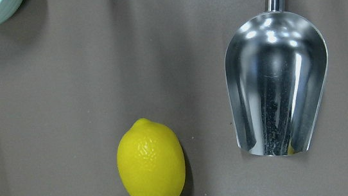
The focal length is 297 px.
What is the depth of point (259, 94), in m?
0.29
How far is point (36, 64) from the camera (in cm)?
35.4
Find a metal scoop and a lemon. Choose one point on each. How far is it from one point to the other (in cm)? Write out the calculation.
Metal scoop: pixel (276, 85), depth ≈ 28.9 cm
Lemon: pixel (150, 164), depth ≈ 27.3 cm
Difference in the image plane ≈ 14.0 cm
Depth difference = 28.9 - 27.3 = 1.6 cm
Distance = sqrt(difference in the image plane^2 + depth difference^2) = sqrt(14.0^2 + 1.6^2) = 14.1 cm
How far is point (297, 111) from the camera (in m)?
0.29
